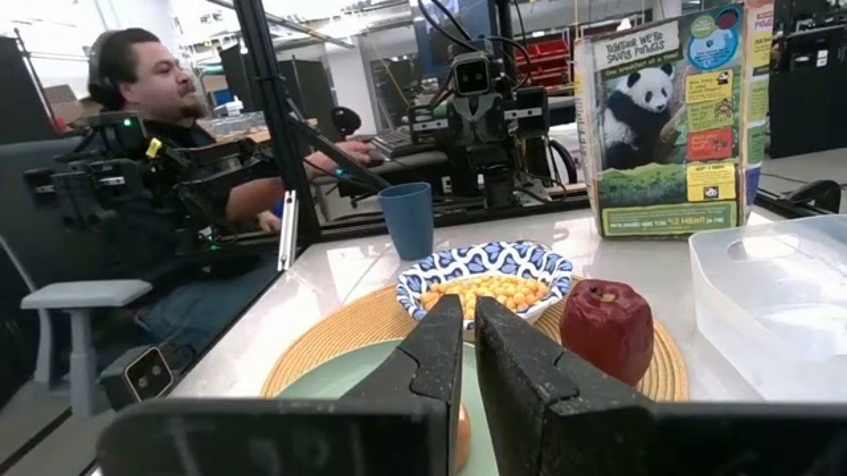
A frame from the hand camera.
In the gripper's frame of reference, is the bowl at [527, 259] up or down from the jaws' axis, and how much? 135 mm down
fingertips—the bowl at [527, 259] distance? 392 mm
